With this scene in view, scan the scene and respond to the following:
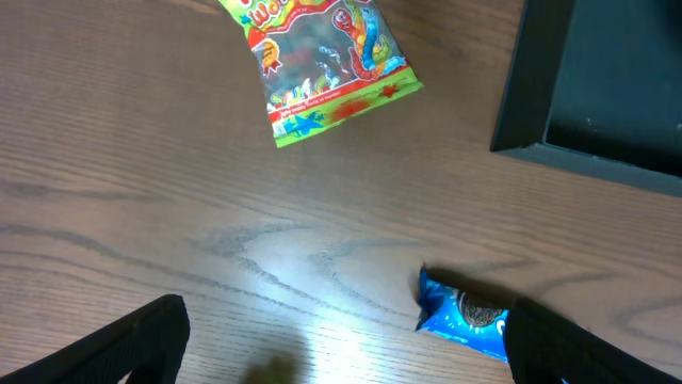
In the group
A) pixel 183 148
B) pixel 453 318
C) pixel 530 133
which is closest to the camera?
pixel 530 133

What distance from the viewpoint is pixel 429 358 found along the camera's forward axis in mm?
341

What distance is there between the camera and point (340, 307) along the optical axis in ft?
1.106

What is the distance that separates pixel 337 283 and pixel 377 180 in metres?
0.107

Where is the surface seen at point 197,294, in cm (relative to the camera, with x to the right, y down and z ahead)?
(-14.1, 9.9, 33.4)

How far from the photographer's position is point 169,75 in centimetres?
32.6

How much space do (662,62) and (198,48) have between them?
44.4 centimetres

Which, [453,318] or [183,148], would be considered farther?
[183,148]

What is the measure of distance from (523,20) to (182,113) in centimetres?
33.8

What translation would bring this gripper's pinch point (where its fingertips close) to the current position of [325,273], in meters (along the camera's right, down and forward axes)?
(-0.016, 0.045, 0.240)

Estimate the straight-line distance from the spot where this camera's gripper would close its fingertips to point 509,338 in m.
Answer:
0.046

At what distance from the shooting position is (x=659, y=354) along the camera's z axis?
0.345 m

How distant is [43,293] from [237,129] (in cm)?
24.6

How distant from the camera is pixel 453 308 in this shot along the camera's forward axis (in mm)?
299

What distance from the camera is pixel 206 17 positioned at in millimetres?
324

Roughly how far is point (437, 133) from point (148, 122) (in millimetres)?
276

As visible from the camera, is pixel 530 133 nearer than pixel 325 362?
Yes

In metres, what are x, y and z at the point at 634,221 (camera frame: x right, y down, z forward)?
(0.288, 0.029, 0.339)

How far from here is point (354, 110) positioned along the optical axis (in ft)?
1.032

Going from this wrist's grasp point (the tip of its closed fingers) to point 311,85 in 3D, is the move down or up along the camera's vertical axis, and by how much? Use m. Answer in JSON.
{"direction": "up", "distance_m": 0.126}

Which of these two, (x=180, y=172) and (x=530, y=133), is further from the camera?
(x=180, y=172)

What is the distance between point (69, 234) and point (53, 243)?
18 millimetres

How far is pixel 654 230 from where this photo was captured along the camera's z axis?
34.0 cm

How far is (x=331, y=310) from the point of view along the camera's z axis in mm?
337

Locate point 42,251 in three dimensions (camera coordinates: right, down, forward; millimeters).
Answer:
(-290, 57, 329)

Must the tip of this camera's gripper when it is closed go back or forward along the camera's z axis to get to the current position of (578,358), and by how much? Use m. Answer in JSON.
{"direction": "back", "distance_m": 0.031}

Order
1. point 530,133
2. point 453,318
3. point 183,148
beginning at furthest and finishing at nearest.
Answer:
point 183,148 → point 453,318 → point 530,133
